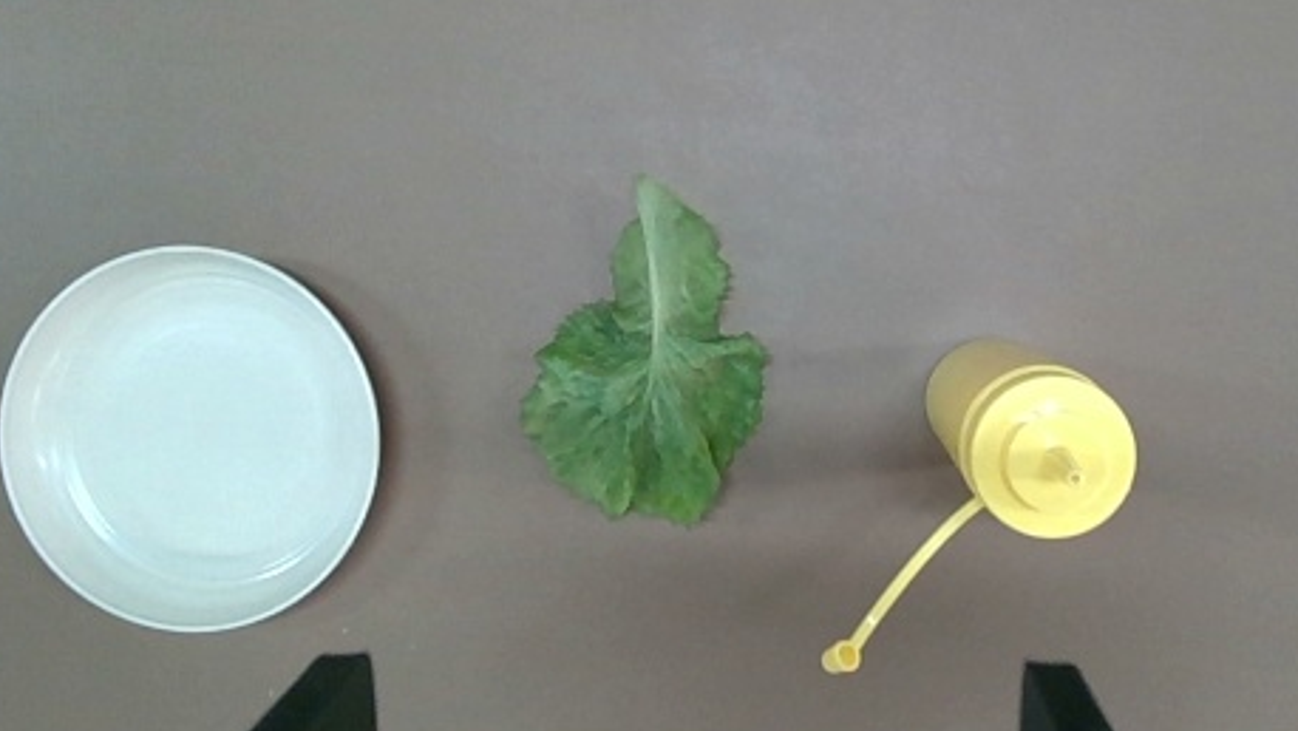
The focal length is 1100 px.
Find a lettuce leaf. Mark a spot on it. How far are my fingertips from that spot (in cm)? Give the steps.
Where the fingertips would meet: pixel (708, 690), depth ~ 16.4 cm
Lettuce leaf: pixel (644, 400), depth ~ 55.6 cm
Ahead = object depth - fingertip depth = 55.6 - 16.4 = 39.2 cm
Right of the fingertips ~ -5.8 cm
Down from the fingertips ~ -0.4 cm
Straight-line distance = sqrt(ahead**2 + right**2 + down**2) = sqrt(39.2**2 + (-5.8)**2 + (-0.4)**2) = 39.6 cm
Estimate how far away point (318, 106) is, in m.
0.573
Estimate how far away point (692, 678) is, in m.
0.576
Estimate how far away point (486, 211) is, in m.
0.572
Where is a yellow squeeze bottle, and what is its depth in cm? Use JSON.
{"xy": [1041, 443], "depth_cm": 39.7}
